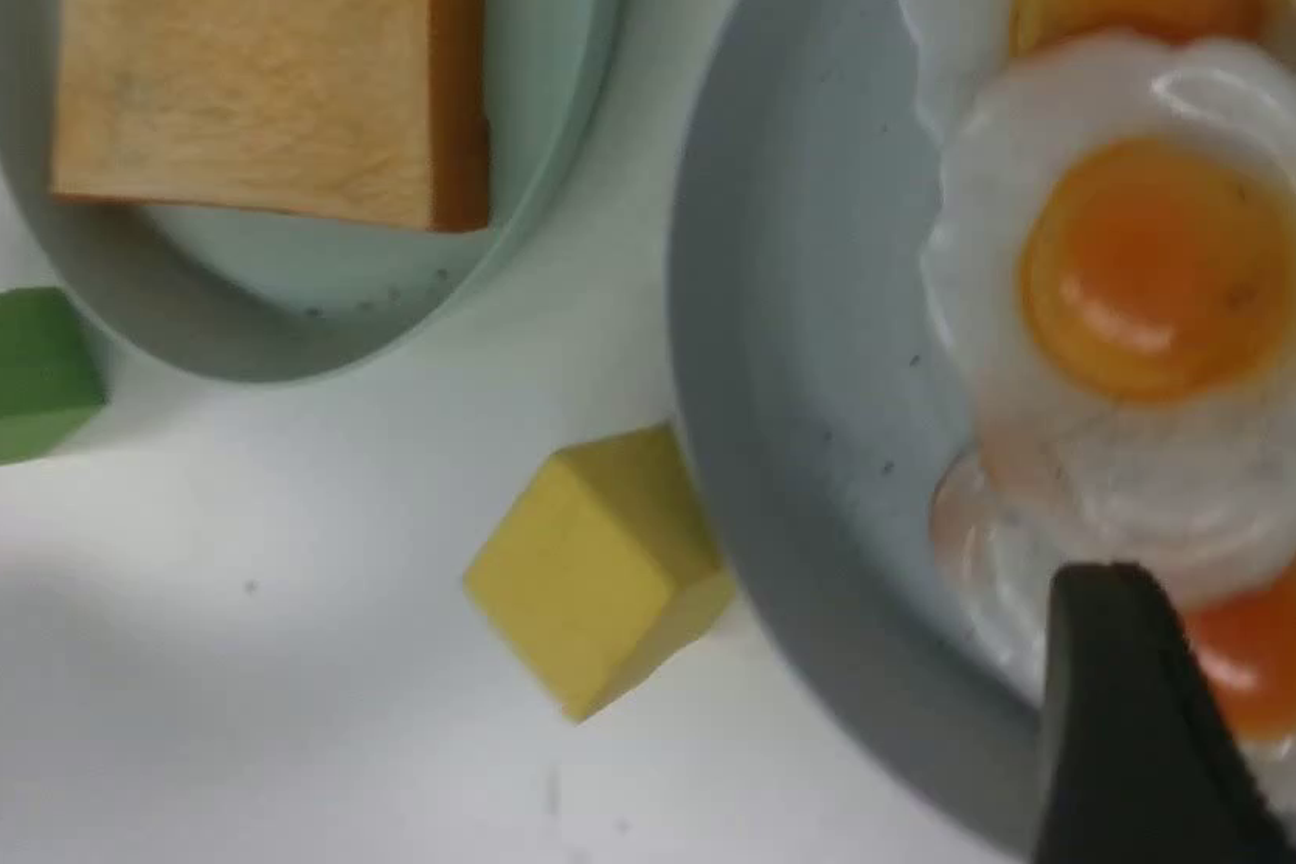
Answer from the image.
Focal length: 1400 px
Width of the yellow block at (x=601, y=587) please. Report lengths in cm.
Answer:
4.3
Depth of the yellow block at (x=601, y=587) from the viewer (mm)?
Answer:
247
